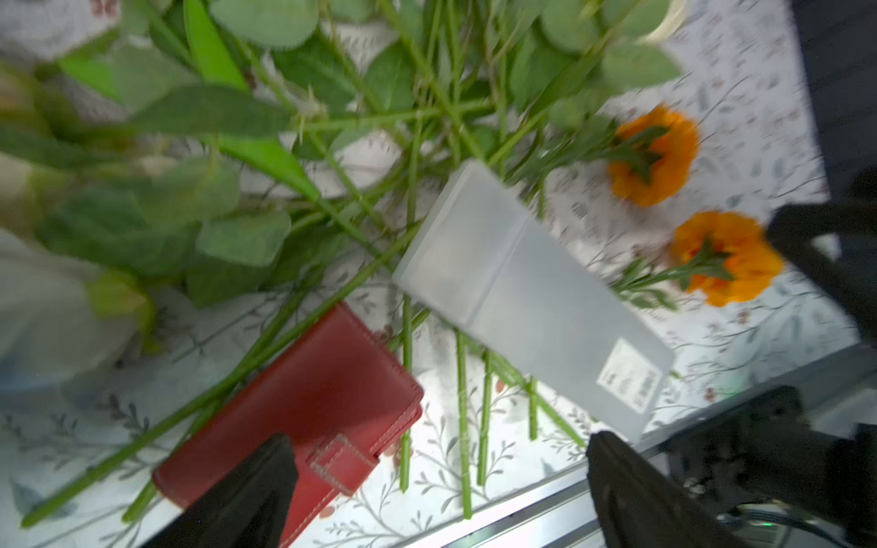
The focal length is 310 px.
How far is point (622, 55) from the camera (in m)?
0.205
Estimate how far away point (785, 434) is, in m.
0.254
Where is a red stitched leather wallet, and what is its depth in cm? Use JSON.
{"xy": [308, 408], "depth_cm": 15.3}
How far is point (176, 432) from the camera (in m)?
0.157
